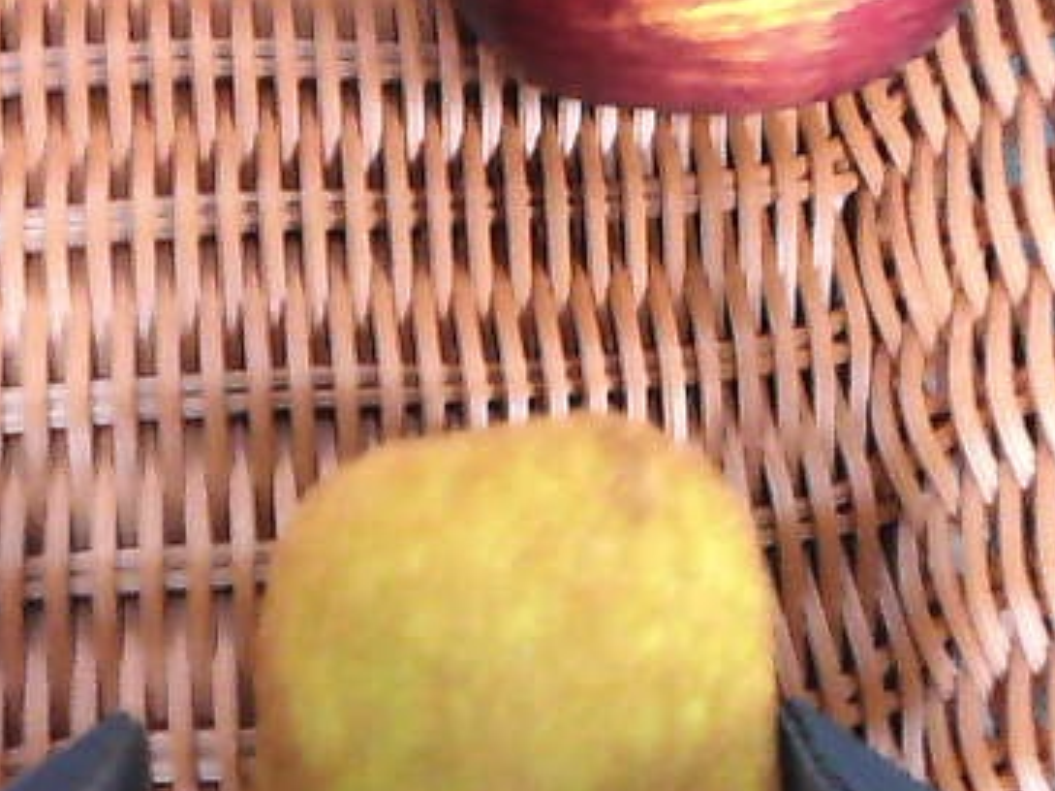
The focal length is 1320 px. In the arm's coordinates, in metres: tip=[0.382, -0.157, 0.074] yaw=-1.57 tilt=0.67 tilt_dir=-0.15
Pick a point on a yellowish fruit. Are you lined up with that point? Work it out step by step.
Yellowish fruit: pixel (515, 777)
Where the gripper would land if lowered straight down: (474, 746)
Error right in the image ≈ 0.002 m
Error up in the image ≈ -0.003 m
Image right, in the arm's axes = (cos(yaw), sin(yaw)) = (cos(-1.57), sin(-1.57)) = (0.001, -1.000)
Image up, in the arm's axes = (-sin(yaw), cos(yaw)) = (1.000, 0.001)
Move = error right × image right + error up × image up = 0.002 × (0.001, -1.000) + (-0.003) × (1.000, 0.001) = (-0.003, -0.002) m
New position = tip + move = (0.382, -0.157) + (-0.003, -0.002) = (0.379, -0.159) m
Length of the move = √((-0.003)² + (-0.002)²) = 0.004 m
Lined up (within 0.02 m)? 0.004 < 0.02, so yes
